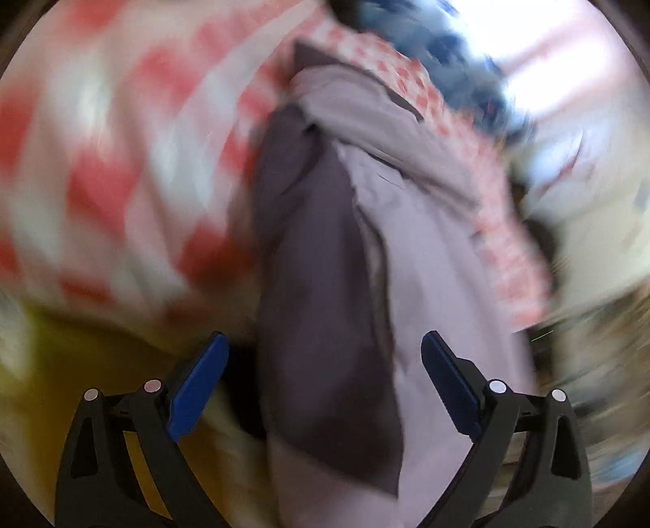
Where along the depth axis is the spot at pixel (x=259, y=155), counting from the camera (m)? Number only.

0.211

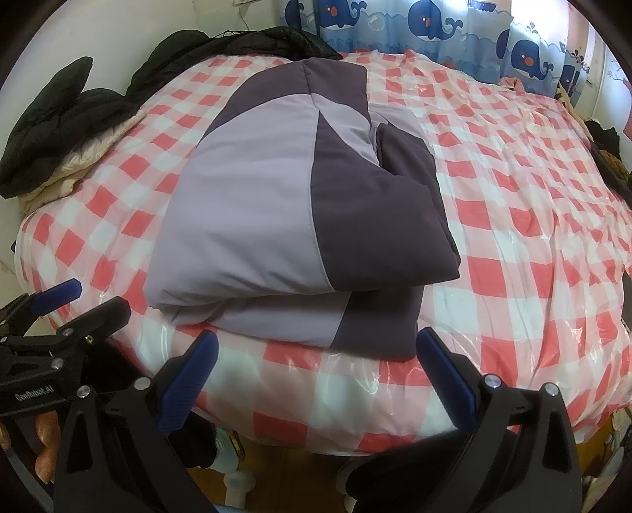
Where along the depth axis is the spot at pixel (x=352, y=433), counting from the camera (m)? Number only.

0.170

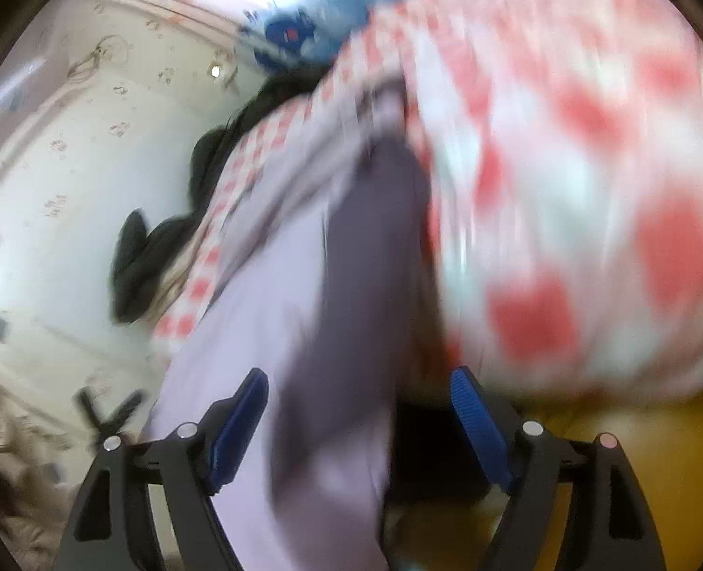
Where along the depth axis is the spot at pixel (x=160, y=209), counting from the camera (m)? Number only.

1.021

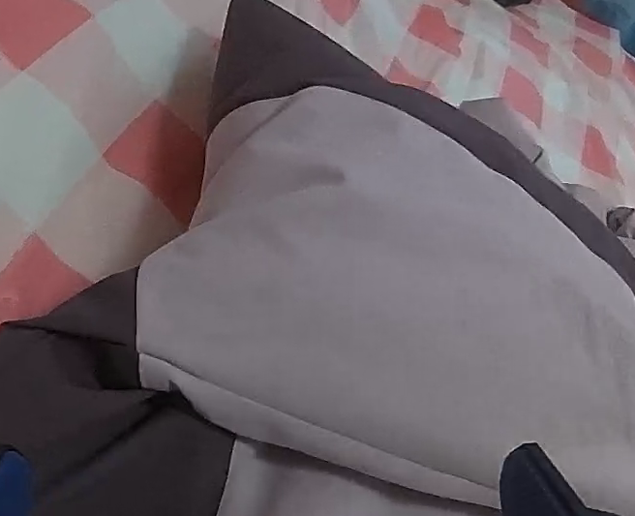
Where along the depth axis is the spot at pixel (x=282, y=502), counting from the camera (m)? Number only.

0.166

